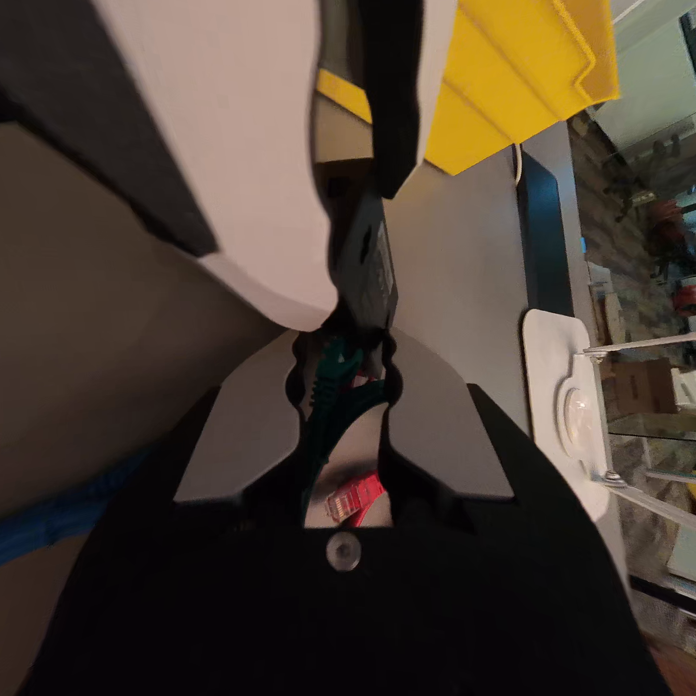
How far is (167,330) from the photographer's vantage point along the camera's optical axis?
0.121 m

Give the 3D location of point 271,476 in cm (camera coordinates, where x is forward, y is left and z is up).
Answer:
(6.7, 1.8, -2.9)

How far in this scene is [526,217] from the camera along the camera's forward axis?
319 millimetres

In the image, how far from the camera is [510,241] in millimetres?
296

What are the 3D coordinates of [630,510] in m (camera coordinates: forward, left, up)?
(2.449, -2.367, -1.360)

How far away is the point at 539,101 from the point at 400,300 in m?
0.137

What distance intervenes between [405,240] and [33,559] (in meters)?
0.232

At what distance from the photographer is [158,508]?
6.0 centimetres

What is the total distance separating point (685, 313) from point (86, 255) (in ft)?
24.360

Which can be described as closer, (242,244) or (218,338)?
(242,244)

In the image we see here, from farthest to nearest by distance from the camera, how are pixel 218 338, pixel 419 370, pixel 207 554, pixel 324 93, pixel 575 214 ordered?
pixel 575 214, pixel 324 93, pixel 218 338, pixel 419 370, pixel 207 554

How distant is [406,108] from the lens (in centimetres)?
8.0

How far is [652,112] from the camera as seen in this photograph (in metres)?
3.125

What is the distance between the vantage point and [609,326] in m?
2.524

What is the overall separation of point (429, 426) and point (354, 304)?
0.044 meters

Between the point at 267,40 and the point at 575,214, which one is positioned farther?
the point at 575,214

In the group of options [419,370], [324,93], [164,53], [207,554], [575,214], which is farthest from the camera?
[575,214]

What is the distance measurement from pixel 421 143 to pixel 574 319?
0.365m

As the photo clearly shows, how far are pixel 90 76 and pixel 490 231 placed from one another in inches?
12.13

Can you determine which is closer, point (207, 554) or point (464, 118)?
point (207, 554)

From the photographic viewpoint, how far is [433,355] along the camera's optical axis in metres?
0.108

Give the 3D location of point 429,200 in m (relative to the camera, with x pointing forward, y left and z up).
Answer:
(0.230, -0.064, 0.116)

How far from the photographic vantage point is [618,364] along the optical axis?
2623 mm
